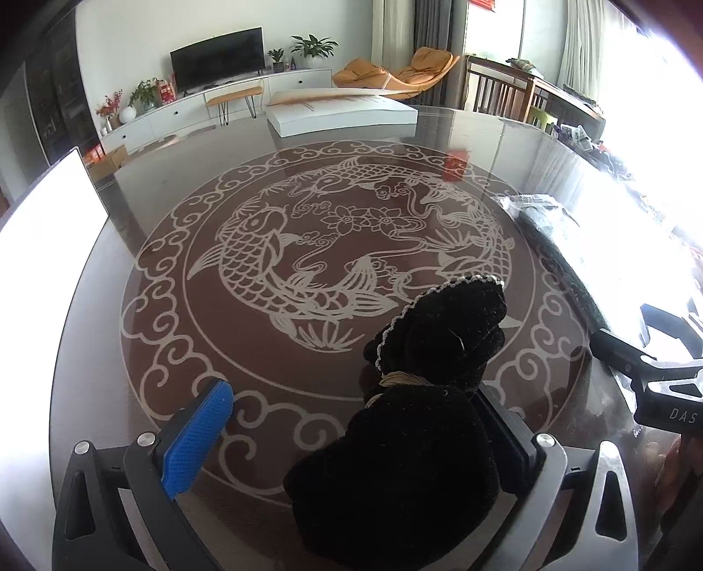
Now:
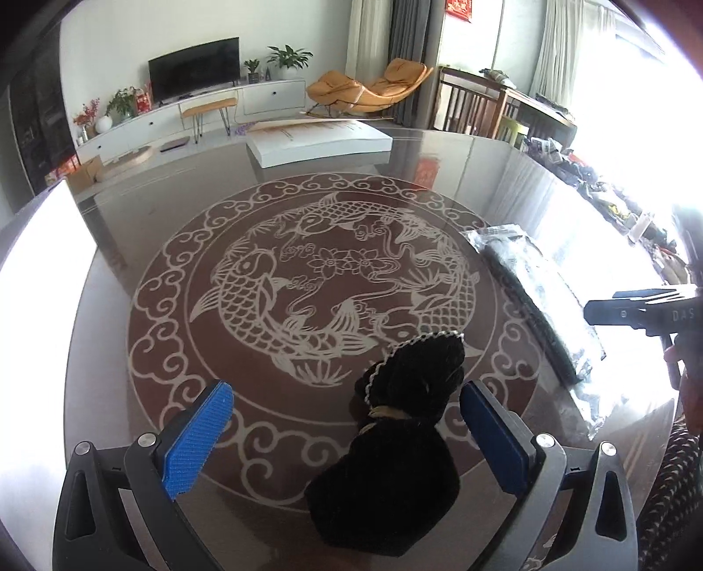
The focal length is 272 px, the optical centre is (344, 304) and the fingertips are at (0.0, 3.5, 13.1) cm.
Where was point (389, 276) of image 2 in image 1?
[413, 234]
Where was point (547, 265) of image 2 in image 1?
[585, 238]
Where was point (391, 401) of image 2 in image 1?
[409, 366]
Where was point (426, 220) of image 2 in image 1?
[454, 184]
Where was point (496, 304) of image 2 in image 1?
[534, 272]
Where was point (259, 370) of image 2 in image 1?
[254, 331]
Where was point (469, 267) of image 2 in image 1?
[503, 232]
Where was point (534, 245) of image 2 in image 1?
[571, 217]
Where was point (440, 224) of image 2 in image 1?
[470, 189]
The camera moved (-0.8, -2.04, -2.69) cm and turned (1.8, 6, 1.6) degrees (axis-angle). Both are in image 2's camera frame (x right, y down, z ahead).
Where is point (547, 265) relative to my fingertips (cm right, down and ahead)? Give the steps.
In image 1: (585, 238)
Lens distortion: too large to triangulate
Depth: about 22.0 cm
Right of the camera: about 20.8 cm
Down from the camera: about -4.1 cm
Offset = (right, down, depth) - fingertips = (20.8, -4.1, 22.0) - (0.0, 3.5, 13.1) = (20.8, -7.6, 8.9) cm
Between the fingers? no
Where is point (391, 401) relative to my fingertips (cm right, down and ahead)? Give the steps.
In image 1: (409, 366)
Lens distortion: too large to triangulate
Depth: about 11.0 cm
Right of the camera: about 2.0 cm
Down from the camera: about 4.2 cm
Offset = (right, down, depth) - fingertips = (2.0, 4.2, 11.0) - (0.0, 3.5, 13.1) = (2.0, 0.7, -2.1) cm
Between the fingers? yes
